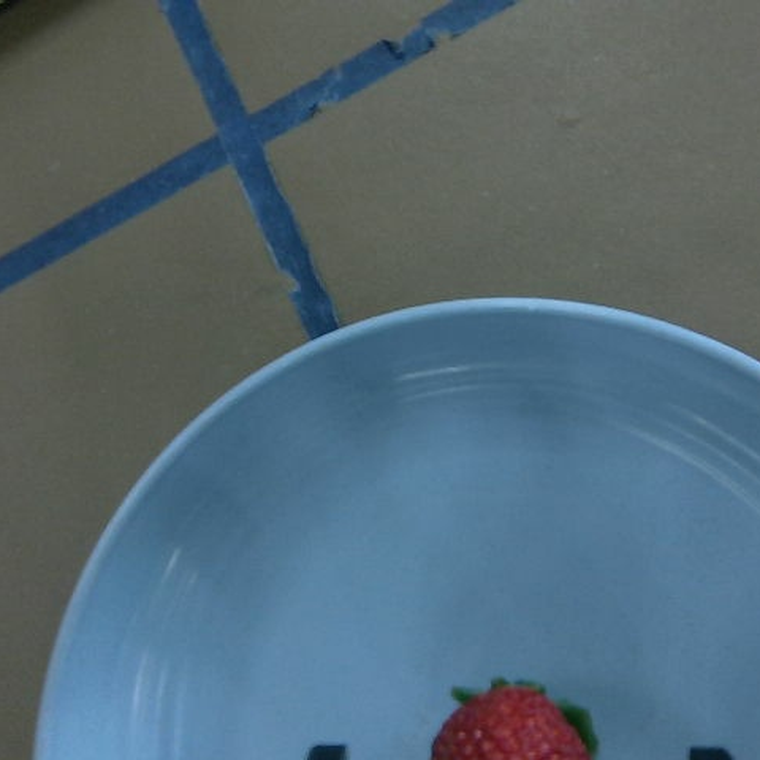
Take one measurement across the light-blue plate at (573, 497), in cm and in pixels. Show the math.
True size: about 8.4 cm
Edge pixels: (497, 300), (497, 675)
Size in pixels = 675 - 300 = 375 px
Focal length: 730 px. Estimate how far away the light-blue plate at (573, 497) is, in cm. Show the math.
Distance from the camera = focal length * true size / size in pixels = 730 * 8.4 / 375 = 16.4 cm
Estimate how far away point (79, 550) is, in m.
0.192
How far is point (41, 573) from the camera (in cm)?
19.4
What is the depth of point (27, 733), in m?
0.188
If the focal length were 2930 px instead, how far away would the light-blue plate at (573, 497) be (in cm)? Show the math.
Distance from the camera = focal length * true size / size in pixels = 2930 * 8.4 / 375 = 65.6 cm
